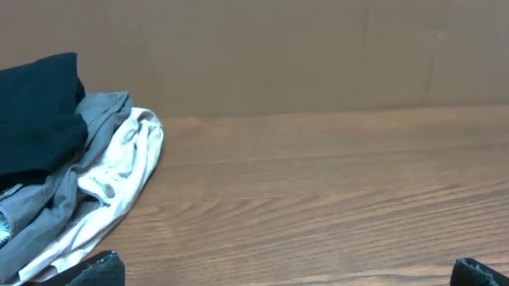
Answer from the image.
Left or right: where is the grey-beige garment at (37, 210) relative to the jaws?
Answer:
left
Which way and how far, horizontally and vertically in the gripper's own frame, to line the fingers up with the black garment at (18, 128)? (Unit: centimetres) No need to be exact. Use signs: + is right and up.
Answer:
(-26, -5)
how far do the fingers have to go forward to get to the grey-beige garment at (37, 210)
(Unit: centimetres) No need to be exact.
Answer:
18
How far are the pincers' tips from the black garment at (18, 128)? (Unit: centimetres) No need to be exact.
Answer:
35
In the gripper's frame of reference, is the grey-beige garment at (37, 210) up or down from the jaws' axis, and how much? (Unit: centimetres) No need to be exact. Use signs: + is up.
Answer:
-11
